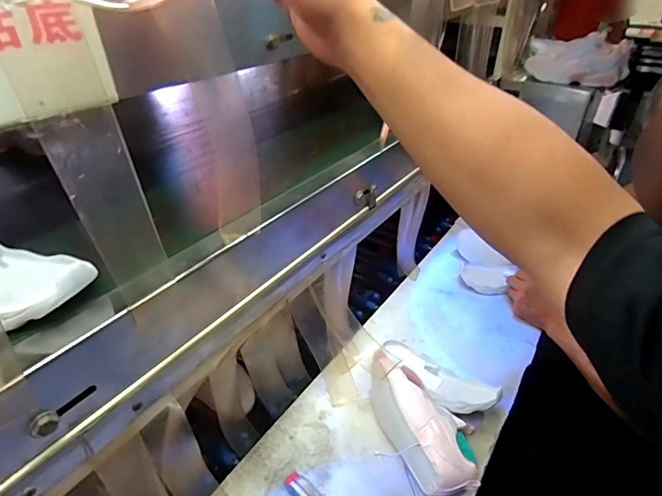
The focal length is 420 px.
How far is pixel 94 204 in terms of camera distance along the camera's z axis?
1.098 ft

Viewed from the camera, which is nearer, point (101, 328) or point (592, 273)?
point (592, 273)

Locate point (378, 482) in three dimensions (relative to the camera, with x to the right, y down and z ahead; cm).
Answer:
(6.5, 32.4, 55.4)

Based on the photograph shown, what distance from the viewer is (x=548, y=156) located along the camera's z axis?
0.28 m

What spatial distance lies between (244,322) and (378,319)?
1.192ft

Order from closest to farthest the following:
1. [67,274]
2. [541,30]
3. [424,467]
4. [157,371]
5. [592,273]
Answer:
[592,273] → [67,274] → [157,371] → [424,467] → [541,30]

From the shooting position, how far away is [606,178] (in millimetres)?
277

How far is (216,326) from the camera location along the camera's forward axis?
1.550ft

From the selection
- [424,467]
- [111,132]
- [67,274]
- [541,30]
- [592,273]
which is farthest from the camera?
[541,30]

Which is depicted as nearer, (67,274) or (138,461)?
(67,274)

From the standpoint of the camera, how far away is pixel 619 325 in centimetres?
23.6

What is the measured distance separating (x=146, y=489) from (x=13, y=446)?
143mm

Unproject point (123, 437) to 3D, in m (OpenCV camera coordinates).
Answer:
(-0.201, 0.185, 0.410)

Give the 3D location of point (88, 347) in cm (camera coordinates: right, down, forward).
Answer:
(-20.6, 8.6, 36.7)

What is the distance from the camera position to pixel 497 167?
0.29 meters

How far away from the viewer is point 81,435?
37.6cm

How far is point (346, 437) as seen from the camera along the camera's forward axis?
0.61 metres

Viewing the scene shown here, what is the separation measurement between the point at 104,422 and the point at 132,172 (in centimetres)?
23.3

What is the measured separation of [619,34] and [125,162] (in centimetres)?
203.6

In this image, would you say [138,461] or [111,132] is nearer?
[111,132]

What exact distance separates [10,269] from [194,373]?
199 mm

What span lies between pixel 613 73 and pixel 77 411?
122.1cm

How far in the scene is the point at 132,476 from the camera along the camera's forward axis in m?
0.42
